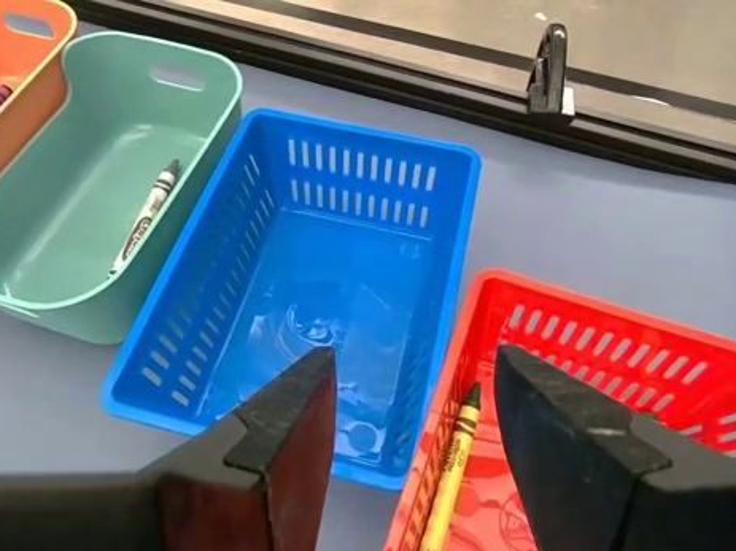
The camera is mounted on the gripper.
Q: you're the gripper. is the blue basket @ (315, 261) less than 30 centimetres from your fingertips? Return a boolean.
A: True
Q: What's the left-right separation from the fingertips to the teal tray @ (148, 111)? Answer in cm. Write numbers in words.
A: Fourteen centimetres to the left
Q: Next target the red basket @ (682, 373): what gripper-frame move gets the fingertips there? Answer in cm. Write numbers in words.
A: Eleven centimetres to the right; five centimetres down; eight centimetres forward
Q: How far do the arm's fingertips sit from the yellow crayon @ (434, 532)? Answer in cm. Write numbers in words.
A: Twelve centimetres
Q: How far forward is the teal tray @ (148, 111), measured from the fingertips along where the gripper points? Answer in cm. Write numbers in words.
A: Twenty-two centimetres
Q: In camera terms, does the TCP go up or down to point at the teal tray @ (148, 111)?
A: Up
